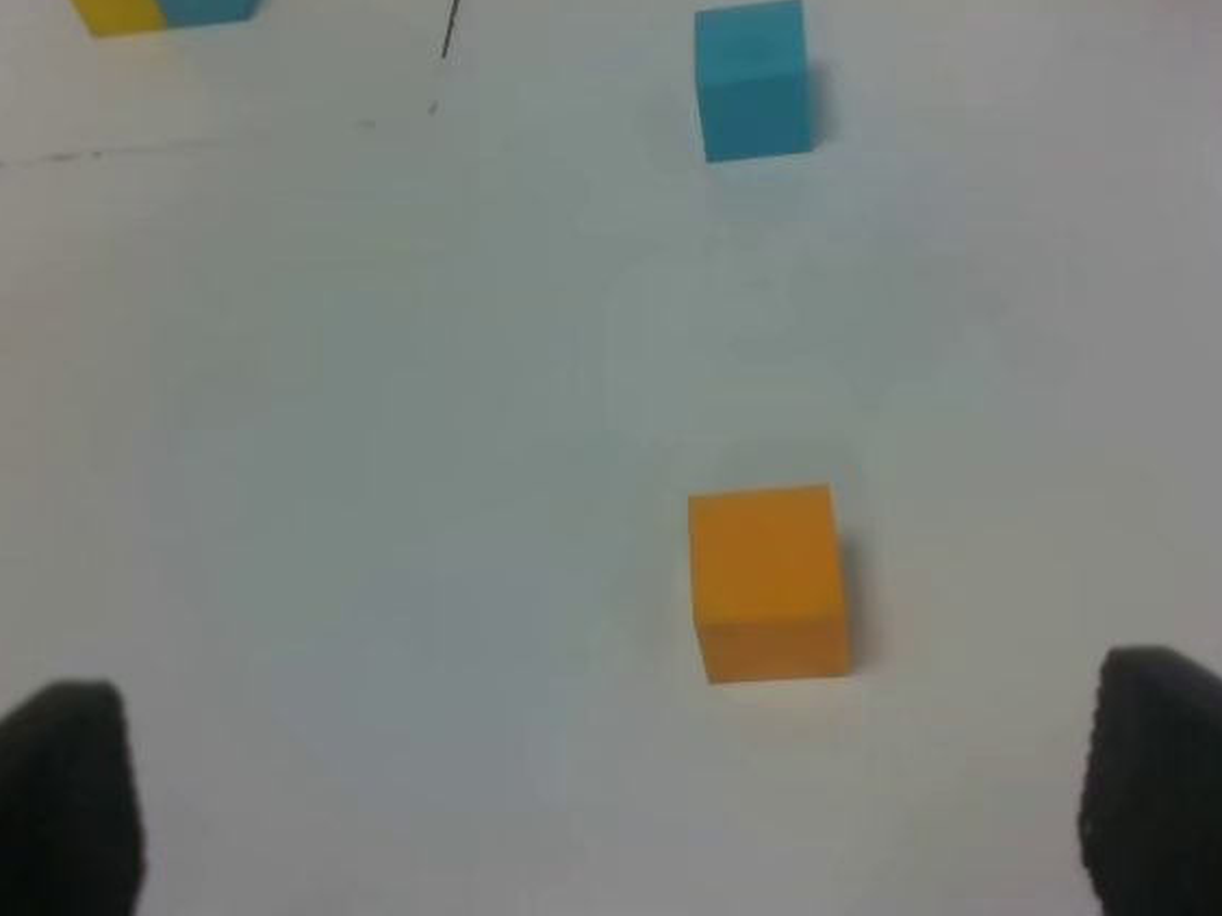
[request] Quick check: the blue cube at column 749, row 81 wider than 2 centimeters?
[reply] yes
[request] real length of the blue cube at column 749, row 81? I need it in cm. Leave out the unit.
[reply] 5.6
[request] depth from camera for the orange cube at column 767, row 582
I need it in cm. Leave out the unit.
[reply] 35.3
